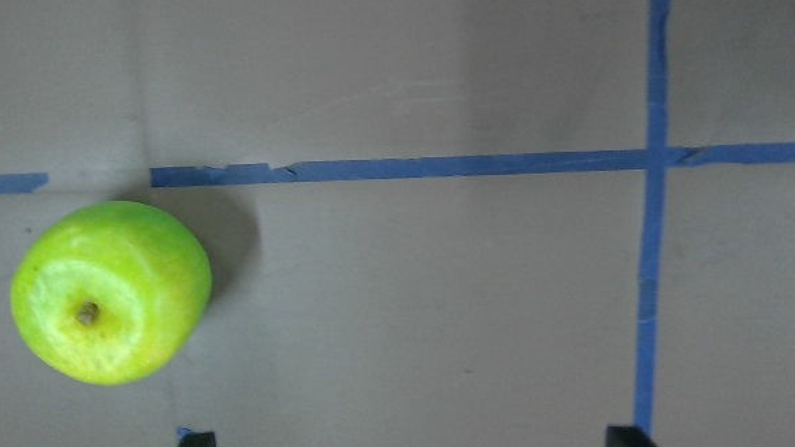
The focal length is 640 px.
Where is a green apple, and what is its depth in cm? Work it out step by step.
Position in the image: (112, 289)
Edge pixels: (51, 365), (170, 216)
Span in pixels = sqrt((170 - 51)^2 + (365 - 216)^2) = 191 px
Actual span: about 8.1 cm
Distance from the camera = focal length * actual span / span in pixels = 640 * 8.1 / 191 = 27.1 cm
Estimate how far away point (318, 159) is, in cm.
31.2
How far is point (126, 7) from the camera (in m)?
0.298
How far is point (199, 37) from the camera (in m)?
0.300
